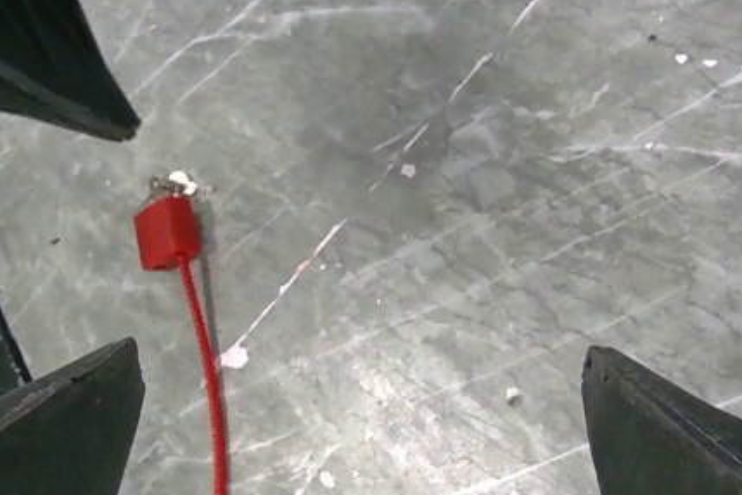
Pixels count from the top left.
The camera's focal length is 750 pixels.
Q: Tell me how much farther the gripper must advance to line up with the plug. Answer in cm. Reply in plain English.
A: That'd be 18.7 centimetres.
Q: Does the end effector need a leftward or rightward shift to align with the plug? Reply in plain English.
A: That's left.
